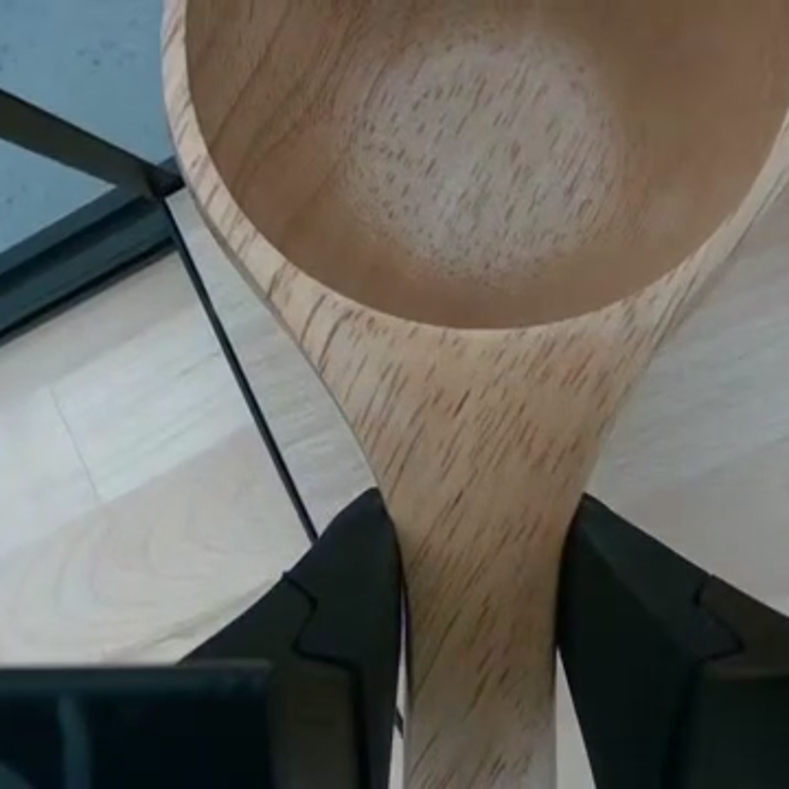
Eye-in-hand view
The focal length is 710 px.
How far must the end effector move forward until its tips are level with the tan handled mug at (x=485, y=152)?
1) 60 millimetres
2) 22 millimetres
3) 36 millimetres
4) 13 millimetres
3) 36 millimetres
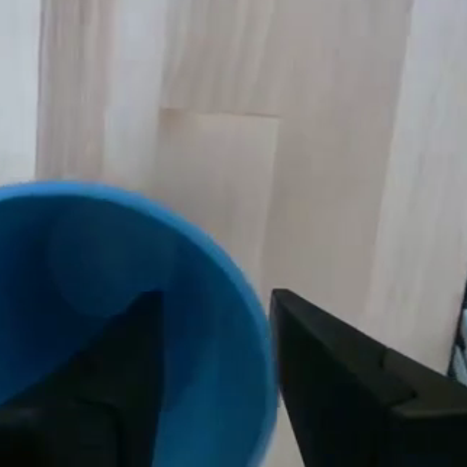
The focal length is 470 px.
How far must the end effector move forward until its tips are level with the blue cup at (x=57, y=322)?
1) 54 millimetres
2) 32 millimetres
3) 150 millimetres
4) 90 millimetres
1) 54 millimetres
